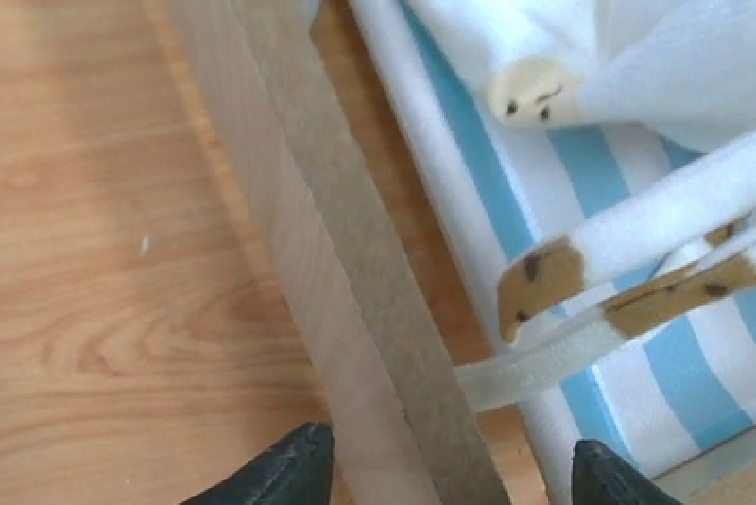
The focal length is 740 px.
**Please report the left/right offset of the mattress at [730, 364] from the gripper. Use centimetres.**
8.3 centimetres right.

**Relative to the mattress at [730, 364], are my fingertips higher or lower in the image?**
The fingertips are lower in the image.

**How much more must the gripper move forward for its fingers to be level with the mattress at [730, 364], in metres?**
Approximately 0.062 metres.

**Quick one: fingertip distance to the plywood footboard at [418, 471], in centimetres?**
Close to 1.0 centimetres.

